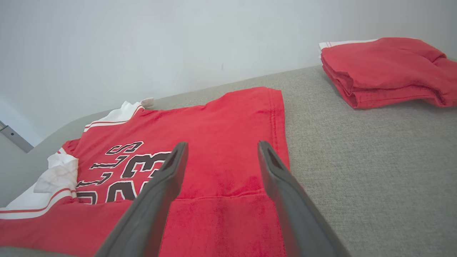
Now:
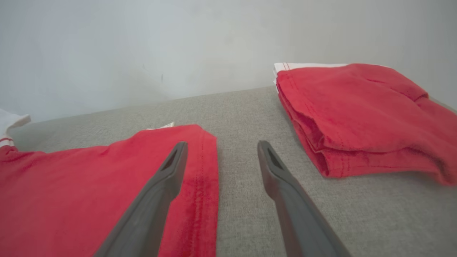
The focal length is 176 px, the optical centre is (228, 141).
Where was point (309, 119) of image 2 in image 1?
[344, 74]
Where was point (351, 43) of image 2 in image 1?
[393, 24]
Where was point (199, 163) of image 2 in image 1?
[271, 103]
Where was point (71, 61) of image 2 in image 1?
[159, 59]
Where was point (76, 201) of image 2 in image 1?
[199, 127]
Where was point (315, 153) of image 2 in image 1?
[348, 96]
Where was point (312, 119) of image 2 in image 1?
[347, 73]
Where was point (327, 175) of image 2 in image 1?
[356, 107]
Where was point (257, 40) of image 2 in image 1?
[304, 30]
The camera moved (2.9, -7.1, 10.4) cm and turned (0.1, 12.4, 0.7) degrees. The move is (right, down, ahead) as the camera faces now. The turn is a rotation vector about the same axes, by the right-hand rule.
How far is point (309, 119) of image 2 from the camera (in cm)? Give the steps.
In image 1: (344, 74)
Lens distortion: small
Corrected for the turn = (344, 74) rotated by (-0.1, -12.4, -0.7) degrees = (295, 80)
Parallax in y = 80 − 119 = -39 px
Pixels from centre = 80 − 141 = -61 px
Depth = (focal length × move down − pixels from centre × move ahead) ÷ parallax = (176 × (-7.1) − (-61) × 10.4) ÷ (-39) = (-1249.6 − (-634.4)) ÷ (-39) = -615.2 ÷ (-39) = 15.8 cm
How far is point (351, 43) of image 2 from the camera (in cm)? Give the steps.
In image 1: (393, 24)
Lens distortion: too large to triangulate
Estimated depth ≈ 40.2 cm
